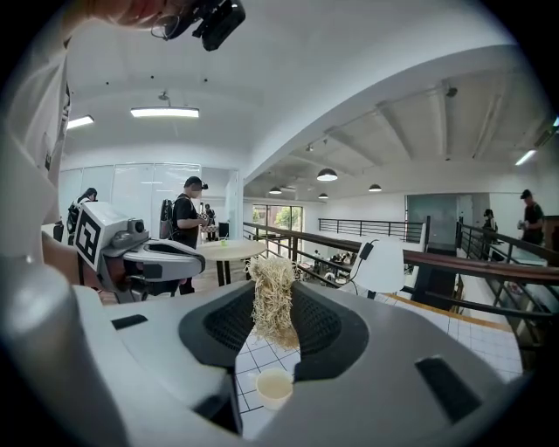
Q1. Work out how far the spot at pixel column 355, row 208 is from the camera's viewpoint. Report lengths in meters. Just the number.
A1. 5.630

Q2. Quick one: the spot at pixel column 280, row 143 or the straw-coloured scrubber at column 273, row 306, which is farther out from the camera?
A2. spot at pixel column 280, row 143

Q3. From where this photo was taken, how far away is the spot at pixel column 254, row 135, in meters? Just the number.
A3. 2.726

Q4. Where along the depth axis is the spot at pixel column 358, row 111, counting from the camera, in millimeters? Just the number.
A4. 865

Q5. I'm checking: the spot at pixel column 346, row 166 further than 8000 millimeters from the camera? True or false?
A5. False.

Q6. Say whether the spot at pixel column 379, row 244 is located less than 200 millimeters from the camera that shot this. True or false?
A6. False.

